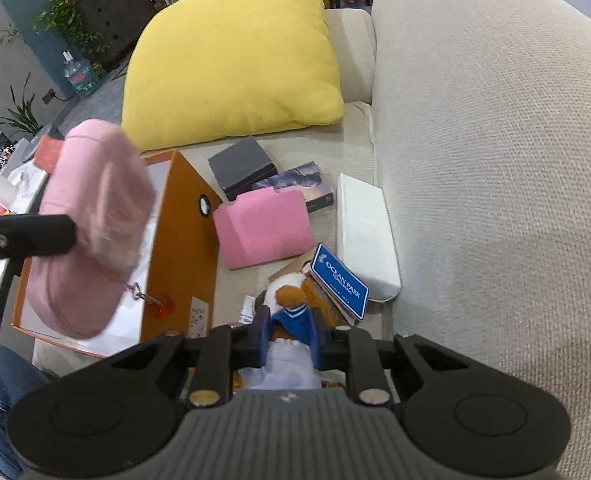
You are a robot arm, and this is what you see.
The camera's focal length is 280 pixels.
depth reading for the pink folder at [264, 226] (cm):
32.6
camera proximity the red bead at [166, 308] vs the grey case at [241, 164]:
red bead
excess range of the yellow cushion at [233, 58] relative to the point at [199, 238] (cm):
7.4
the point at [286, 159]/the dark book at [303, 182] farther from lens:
point at [286, 159]
